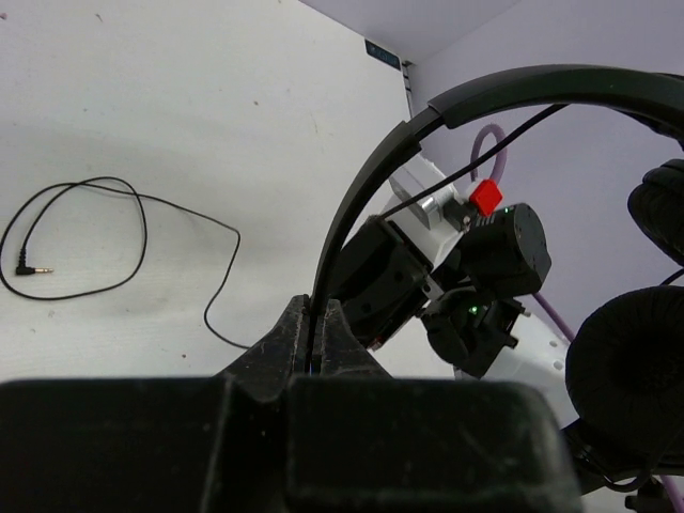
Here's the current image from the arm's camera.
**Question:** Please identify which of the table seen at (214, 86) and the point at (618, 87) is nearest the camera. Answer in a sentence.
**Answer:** The point at (618, 87) is closer to the camera.

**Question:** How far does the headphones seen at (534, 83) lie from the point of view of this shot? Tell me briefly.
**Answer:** Depth: 9.6 centimetres.

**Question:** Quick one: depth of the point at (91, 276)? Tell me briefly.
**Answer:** Roughly 41.0 centimetres.

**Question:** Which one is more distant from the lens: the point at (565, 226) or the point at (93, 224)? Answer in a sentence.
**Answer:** I think the point at (565, 226).

